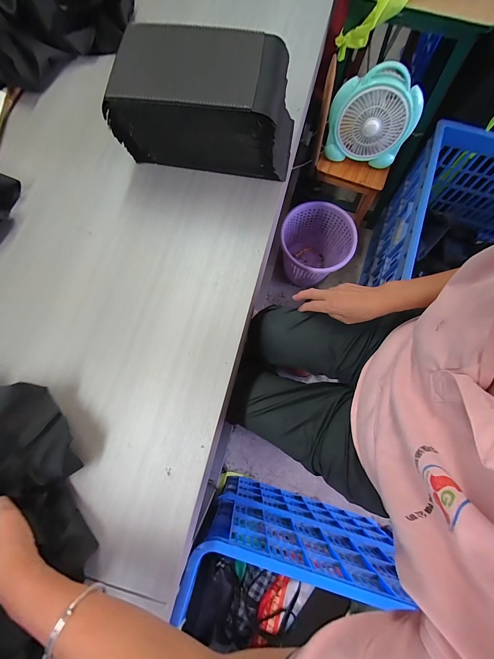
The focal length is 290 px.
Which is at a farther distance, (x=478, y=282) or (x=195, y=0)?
(x=195, y=0)

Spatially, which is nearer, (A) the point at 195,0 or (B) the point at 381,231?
(A) the point at 195,0

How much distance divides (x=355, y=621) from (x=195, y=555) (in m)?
0.378

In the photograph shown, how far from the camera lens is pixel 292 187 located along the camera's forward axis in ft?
3.553

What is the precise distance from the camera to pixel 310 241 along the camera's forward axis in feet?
4.091

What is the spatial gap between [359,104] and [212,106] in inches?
23.54

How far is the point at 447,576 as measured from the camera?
0.175m

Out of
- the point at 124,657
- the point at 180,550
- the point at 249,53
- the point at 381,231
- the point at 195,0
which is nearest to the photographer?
the point at 124,657

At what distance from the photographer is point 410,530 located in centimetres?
21.6

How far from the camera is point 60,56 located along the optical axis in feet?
1.967

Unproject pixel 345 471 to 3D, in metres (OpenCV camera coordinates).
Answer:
(0.171, 0.246, 0.494)

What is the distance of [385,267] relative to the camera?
38.77 inches

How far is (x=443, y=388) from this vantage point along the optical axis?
0.269 meters

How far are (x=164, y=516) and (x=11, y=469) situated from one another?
0.207m

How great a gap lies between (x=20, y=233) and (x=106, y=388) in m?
0.343

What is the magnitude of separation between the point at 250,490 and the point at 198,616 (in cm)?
37.7

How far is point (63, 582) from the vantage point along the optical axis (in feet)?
0.989

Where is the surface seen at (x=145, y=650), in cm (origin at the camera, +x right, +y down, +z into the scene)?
(-9.1, 28.8, 25.7)

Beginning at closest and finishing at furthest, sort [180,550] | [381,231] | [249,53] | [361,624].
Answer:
[361,624], [180,550], [249,53], [381,231]

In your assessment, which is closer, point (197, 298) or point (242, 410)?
point (197, 298)

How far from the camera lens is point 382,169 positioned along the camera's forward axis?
0.918m

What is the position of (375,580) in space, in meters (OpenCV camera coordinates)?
(0.260, 0.508, 0.579)

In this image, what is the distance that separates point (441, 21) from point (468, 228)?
0.718 m
